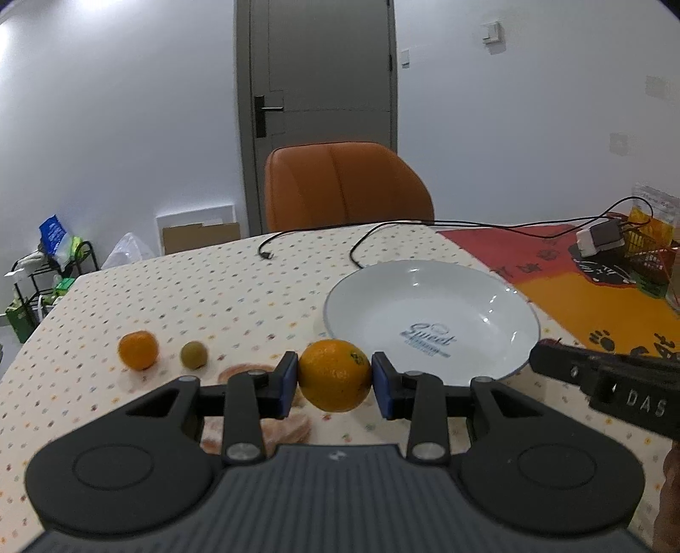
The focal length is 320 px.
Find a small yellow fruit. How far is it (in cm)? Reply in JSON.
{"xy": [194, 354], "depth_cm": 26.5}
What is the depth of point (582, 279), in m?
0.414
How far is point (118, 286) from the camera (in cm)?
42.3
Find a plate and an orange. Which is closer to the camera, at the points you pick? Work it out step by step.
Plate: at (451, 321), depth ≈ 32.0 cm
Orange: at (334, 371), depth ≈ 13.4 cm
Compare the depths: 13.4 < 32.0
Closer to the camera: orange
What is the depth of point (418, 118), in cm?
144.2
